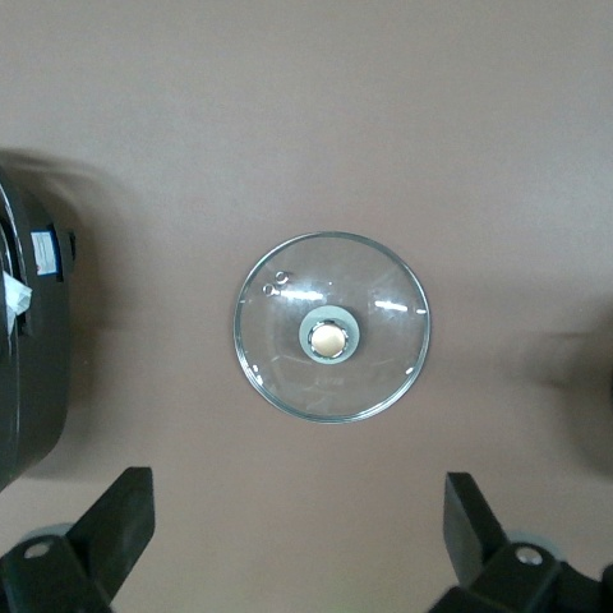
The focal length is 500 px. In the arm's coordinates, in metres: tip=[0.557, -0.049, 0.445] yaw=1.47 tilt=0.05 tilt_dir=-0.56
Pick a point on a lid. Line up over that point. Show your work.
Lid: pixel (331, 325)
Where the gripper would land: (330, 318)
Error right in the picture ≈ 0.001 m
Error up in the picture ≈ -0.006 m
Picture right, in the arm's axes = (cos(yaw), sin(yaw)) = (cos(1.47), sin(1.47)) = (0.101, 0.995)
Picture up, in the arm's axes = (-sin(yaw), cos(yaw)) = (-0.995, 0.101)
Move = error right × picture right + error up × picture up = 0.001 × (0.101, 0.995) + (-0.006) × (-0.995, 0.101) = (0.006, 0.000) m
Goal = tip + move = (0.557, -0.049) + (0.006, 0.000) = (0.563, -0.049) m
Distance to move = √(0.006² + 0.000²) = 0.006 m
Lined up to begin with (within 0.02 m)? 0.006 < 0.02, so yes
